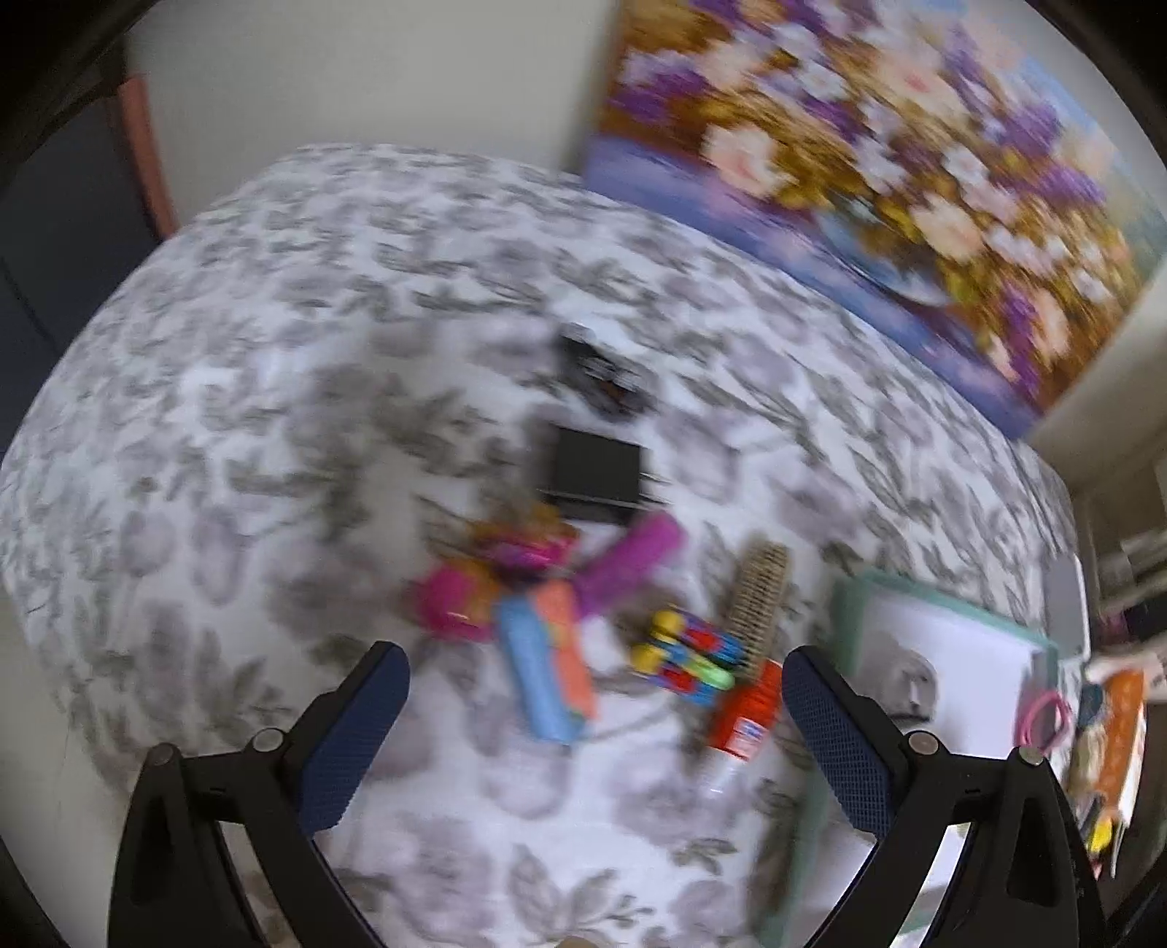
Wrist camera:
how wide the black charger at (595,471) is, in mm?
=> 50 mm
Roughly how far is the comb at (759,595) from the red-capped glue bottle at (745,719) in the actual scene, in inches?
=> 2.5 in
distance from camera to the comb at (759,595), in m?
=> 0.219 m
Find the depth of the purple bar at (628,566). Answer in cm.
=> 22.3 cm
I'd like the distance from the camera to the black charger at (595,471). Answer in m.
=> 0.220 m
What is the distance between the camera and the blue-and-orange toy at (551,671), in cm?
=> 16.4 cm
